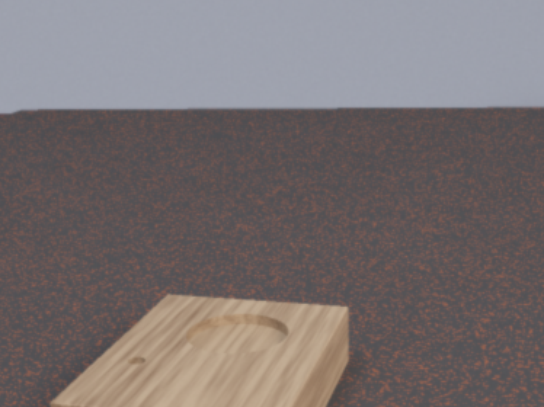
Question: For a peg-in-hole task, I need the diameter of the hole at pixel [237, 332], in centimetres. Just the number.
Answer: 3

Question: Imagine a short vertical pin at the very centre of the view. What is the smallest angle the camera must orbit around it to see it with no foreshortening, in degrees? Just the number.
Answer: 15

